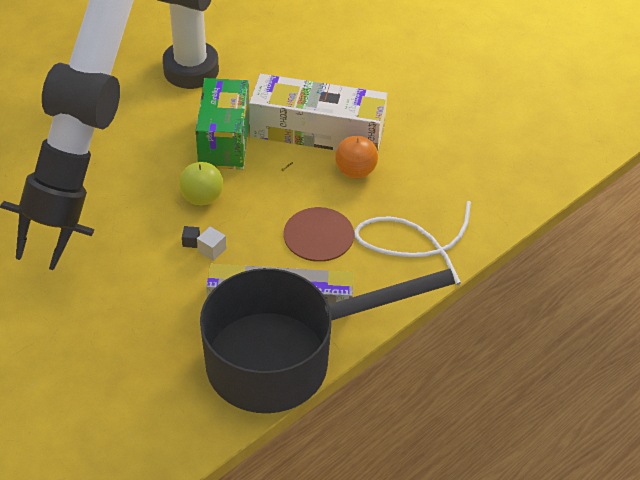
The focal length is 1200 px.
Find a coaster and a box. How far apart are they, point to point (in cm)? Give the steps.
Coaster: pixel (318, 234), depth ≈ 176.8 cm
Box: pixel (223, 123), depth ≈ 181.1 cm
Difference in the image plane ≈ 22.0 cm
Depth difference = 181.1 − 176.8 = 4.3 cm
Straight-line distance = √(difference in the image plane² + depth difference²) = √(22.0² + 4.3²) = 22.4 cm
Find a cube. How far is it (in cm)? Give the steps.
Pixel: (211, 243)
Opposite edges: (199, 236), (223, 250)
Apparent size = √((223 − 199)² + (250 − 236)²) = 28 px
Actual size ≈ 4.1 cm
Depth = focal length × actual size ÷ apparent size = 1200 × 4.1 ÷ 28 = 175.7 cm
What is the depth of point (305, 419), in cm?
260.1
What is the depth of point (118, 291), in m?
1.695
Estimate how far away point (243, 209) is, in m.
1.804
